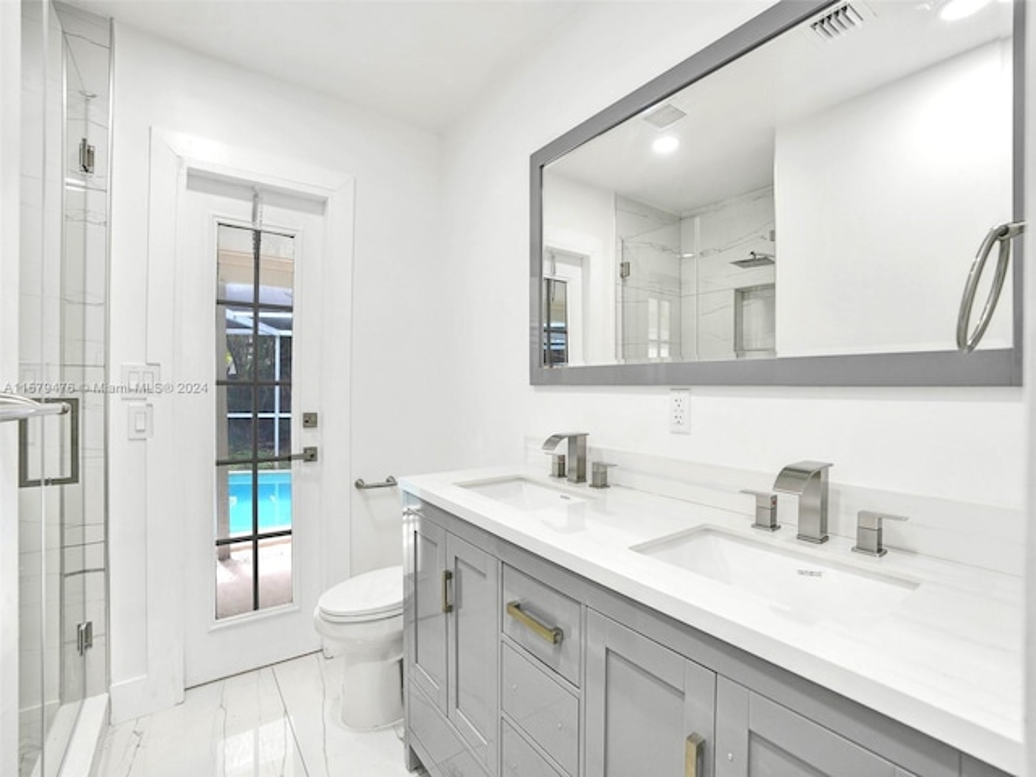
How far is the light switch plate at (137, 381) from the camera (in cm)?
189.0
